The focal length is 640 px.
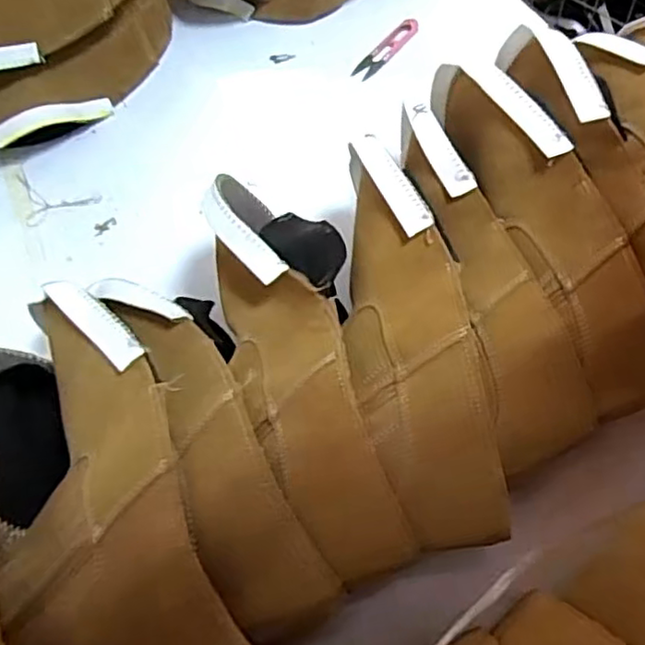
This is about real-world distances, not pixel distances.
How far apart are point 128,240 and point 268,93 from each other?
8.32 inches

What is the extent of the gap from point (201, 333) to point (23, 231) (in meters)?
0.274

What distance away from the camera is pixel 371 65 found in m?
0.665

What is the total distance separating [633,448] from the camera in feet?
1.465

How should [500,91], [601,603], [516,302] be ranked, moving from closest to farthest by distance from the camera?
[601,603], [516,302], [500,91]

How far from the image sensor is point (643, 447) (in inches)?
17.50

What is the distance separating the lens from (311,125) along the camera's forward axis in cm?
63.9

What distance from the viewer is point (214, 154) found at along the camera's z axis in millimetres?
621

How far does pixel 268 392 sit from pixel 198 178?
306 millimetres

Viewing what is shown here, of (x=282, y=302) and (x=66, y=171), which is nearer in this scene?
(x=282, y=302)

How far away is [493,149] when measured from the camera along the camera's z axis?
43.1cm

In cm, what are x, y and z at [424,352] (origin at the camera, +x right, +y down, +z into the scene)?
(6.0, 1.7, 37.1)

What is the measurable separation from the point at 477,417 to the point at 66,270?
15.87 inches

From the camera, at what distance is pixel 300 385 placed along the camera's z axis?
1.215ft

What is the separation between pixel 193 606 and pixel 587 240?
1.007 feet

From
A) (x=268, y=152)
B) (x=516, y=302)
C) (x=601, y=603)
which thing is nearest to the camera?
(x=601, y=603)

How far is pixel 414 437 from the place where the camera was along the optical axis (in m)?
0.361

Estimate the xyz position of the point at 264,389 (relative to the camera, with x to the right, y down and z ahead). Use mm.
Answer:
(-33, 37, 383)

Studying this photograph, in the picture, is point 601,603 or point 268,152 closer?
point 601,603

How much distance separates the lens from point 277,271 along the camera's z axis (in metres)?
0.400

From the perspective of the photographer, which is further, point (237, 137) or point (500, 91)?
point (237, 137)

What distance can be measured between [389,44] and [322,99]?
0.343 feet

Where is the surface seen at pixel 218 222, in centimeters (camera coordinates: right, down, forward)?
(-6.7, -6.6, 42.0)
